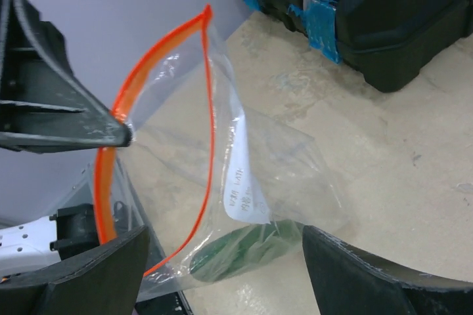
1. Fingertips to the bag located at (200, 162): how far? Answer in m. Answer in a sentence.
Distance from the claw tips to the bag is estimated at 0.392 m.
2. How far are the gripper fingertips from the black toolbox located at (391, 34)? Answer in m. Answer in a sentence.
The distance separating the black toolbox from the fingertips is 0.300 m.
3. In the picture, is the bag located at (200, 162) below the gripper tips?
No.
